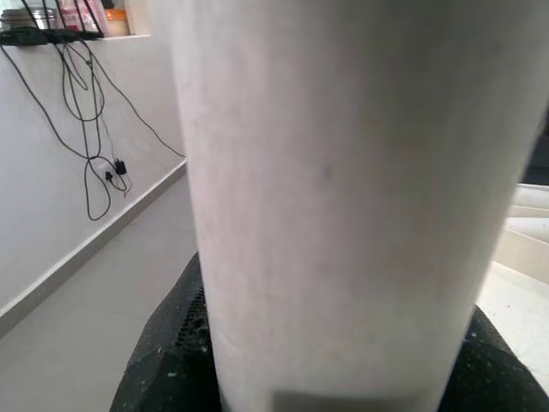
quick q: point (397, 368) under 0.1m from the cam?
yes

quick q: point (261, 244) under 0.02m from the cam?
no

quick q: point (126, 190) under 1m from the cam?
no

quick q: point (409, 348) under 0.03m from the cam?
no

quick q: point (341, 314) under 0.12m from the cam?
yes

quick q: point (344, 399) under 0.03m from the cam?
no

